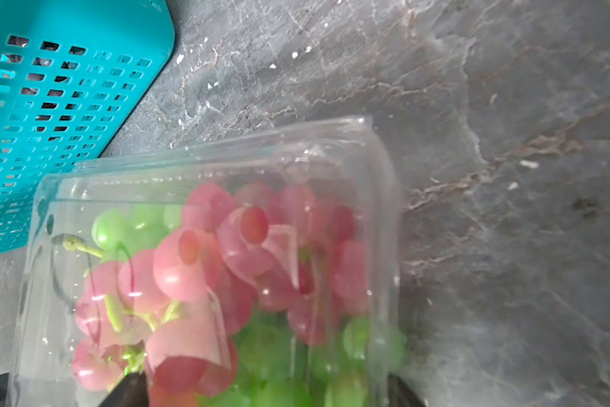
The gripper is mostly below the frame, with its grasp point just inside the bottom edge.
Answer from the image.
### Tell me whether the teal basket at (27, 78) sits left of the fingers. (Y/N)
Y.

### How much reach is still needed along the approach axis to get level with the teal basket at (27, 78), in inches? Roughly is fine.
Around 5 in.

